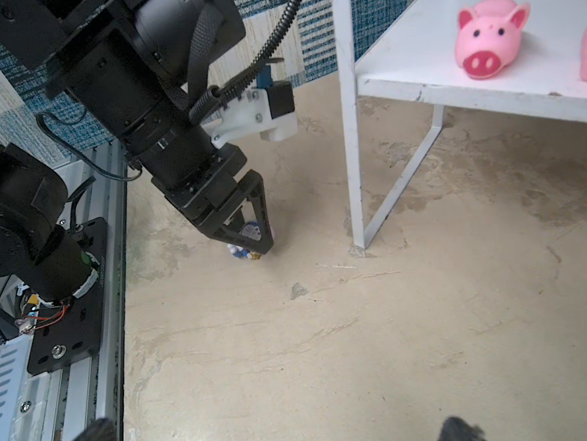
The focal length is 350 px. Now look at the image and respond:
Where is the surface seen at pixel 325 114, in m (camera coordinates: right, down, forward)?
(0.047, -0.147, 0.536)

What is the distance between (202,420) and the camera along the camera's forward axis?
26.7 centimetres

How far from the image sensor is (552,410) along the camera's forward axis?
0.23 m

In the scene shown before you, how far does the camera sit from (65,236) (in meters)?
0.36

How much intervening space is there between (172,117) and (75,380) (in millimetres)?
250

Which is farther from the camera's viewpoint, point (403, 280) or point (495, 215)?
point (495, 215)

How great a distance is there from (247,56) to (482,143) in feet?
1.36

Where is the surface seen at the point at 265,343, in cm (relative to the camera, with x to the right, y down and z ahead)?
(-2.6, 10.1, 30.1)

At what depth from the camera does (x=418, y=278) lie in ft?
1.03

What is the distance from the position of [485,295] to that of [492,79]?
6.58 inches

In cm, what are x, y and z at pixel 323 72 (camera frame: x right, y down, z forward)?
(5.7, -26.8, 70.0)

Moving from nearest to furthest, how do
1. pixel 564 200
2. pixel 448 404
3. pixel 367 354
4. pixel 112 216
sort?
1. pixel 448 404
2. pixel 367 354
3. pixel 564 200
4. pixel 112 216

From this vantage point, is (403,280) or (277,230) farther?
(277,230)

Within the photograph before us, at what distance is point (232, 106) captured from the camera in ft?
0.97

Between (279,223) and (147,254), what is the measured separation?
162 millimetres

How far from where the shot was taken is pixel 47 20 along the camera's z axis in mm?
195

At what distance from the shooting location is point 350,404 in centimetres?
25.5

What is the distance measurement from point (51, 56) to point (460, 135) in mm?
413

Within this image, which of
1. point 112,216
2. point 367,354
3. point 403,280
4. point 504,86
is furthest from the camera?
point 112,216

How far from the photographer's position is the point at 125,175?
1.818 feet

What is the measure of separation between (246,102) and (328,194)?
15.4cm

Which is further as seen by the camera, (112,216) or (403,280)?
(112,216)

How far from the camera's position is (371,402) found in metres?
0.25
